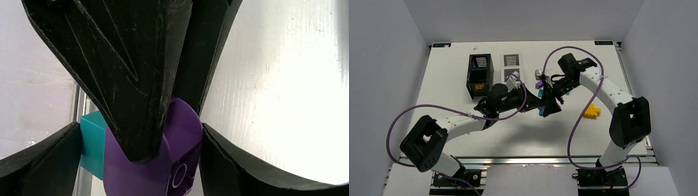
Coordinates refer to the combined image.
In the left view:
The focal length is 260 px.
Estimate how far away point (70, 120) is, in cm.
37.1
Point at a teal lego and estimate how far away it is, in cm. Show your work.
Location: (91, 146)
Endpoints: (93, 112), (93, 174)
Size in the image = 174 - 112 = 62 px
Real size ≈ 3.4 cm
Distance from the camera = focal length · real size / size in the image = 260 · 3.4 / 62 = 14.3 cm
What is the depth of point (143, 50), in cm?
8.7
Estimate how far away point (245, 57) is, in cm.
28.8
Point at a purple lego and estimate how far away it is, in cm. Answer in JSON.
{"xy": [144, 195], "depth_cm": 12.2}
